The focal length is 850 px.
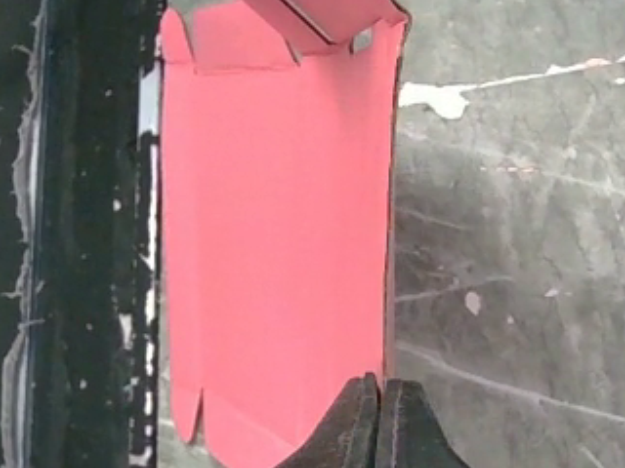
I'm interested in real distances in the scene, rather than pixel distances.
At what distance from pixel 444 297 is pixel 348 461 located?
21.2 cm

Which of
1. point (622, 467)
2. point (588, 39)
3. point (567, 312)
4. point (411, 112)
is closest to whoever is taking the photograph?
point (622, 467)

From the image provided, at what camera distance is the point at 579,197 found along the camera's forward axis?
29.7cm

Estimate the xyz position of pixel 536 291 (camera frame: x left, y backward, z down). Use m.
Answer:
(-0.080, -0.295, 0.020)

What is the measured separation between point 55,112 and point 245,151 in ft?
0.658

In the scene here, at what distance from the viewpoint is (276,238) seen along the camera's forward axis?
219mm

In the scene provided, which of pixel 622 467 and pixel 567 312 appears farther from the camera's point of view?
pixel 567 312

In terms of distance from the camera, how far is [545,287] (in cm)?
29.4

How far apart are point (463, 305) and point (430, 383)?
0.101ft

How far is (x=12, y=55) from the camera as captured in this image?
0.426 metres

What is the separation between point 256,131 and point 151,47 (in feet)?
0.613

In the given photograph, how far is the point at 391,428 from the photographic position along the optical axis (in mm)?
115

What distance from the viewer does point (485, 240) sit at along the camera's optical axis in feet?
1.010

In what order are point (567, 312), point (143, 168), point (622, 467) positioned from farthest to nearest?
point (143, 168) > point (567, 312) > point (622, 467)

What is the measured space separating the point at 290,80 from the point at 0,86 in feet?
0.854

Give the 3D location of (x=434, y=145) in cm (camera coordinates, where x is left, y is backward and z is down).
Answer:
(-4.8, -32.7, -3.4)

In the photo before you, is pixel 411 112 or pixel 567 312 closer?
pixel 567 312

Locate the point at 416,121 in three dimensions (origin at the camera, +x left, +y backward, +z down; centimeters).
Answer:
(-4.2, -33.2, -4.3)

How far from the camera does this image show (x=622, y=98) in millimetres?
299

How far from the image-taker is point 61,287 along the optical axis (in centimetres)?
38.3

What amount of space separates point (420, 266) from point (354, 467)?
220 mm

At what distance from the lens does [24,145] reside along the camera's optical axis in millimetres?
410
